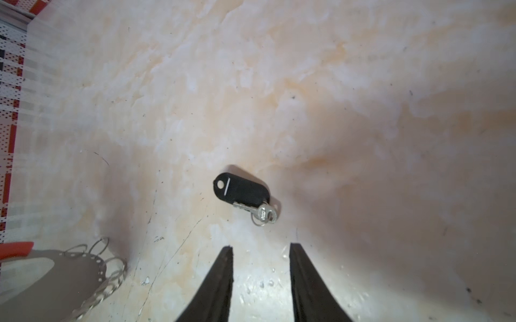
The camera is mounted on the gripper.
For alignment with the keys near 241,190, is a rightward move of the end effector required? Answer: nope
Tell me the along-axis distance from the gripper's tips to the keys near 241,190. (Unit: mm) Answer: 55
